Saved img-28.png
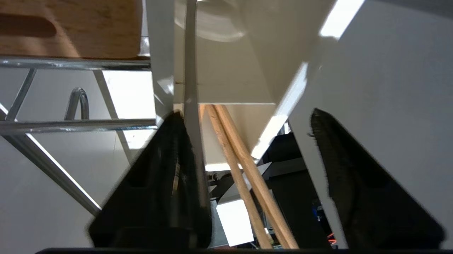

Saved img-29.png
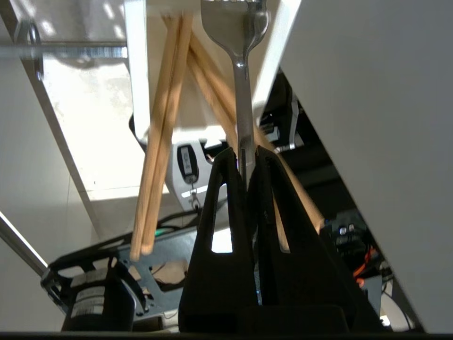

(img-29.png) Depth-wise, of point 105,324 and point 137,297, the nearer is point 105,324.
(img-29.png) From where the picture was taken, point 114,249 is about 0.403m away.
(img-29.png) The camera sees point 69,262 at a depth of 0.411m.
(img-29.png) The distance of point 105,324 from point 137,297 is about 0.067m.
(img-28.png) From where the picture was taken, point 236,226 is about 0.447m away.
